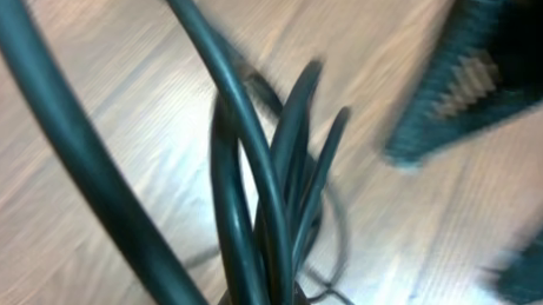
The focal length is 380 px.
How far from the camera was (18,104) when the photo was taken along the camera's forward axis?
1.383 ft

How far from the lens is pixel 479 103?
0.164 m

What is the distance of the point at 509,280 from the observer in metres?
0.096

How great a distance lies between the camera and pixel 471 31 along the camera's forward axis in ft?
0.452

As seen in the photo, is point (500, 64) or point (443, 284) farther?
point (443, 284)

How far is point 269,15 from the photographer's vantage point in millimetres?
491

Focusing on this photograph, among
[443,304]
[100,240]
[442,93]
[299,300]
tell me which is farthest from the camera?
[443,304]

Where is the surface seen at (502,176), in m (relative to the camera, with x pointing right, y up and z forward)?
(0.292, -0.030, 0.479)

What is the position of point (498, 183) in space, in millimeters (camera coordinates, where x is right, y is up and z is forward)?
(286, -39, 476)

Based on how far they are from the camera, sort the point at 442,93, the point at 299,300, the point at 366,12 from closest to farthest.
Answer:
the point at 299,300, the point at 442,93, the point at 366,12

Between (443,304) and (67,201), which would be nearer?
(67,201)

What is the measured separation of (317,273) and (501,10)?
1.109 feet

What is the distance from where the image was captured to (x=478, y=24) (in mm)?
138

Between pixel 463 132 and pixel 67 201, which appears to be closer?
pixel 463 132

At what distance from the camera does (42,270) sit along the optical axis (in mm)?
383

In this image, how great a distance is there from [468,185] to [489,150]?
2.31 inches

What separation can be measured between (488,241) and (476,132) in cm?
36.2

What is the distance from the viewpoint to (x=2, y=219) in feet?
1.281

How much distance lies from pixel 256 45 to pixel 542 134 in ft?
1.296

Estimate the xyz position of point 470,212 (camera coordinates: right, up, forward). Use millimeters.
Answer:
(242, -73, 461)

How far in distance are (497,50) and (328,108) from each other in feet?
1.054

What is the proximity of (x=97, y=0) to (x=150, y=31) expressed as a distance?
0.245 feet

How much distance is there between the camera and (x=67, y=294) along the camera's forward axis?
38.1 centimetres
